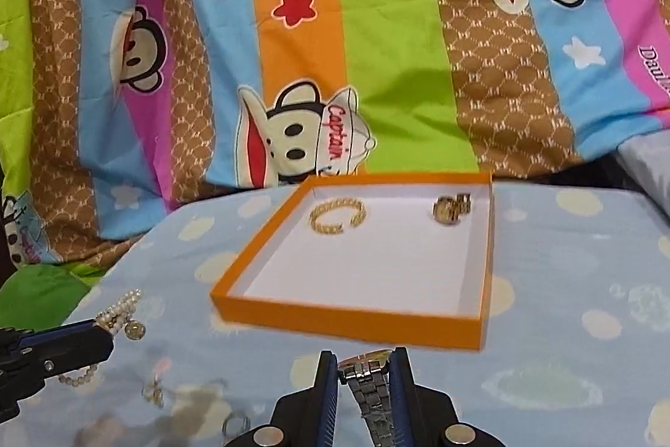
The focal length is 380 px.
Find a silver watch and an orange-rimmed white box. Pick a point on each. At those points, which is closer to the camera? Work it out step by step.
Silver watch: at (363, 373), depth ≈ 12.0 cm
Orange-rimmed white box: at (400, 279), depth ≈ 30.8 cm
Compare the depths: 12.0 < 30.8
Closer: silver watch
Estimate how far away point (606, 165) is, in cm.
39.7
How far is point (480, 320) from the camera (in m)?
0.216
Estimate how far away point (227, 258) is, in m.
0.383
